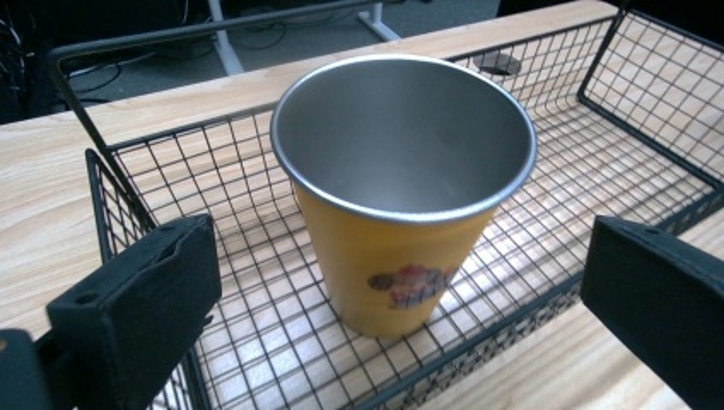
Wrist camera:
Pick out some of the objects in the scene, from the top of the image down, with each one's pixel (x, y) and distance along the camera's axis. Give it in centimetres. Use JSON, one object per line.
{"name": "black wire basket", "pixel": [625, 108], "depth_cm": 33.2}
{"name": "yellow metal cup", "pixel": [397, 164], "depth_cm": 18.0}

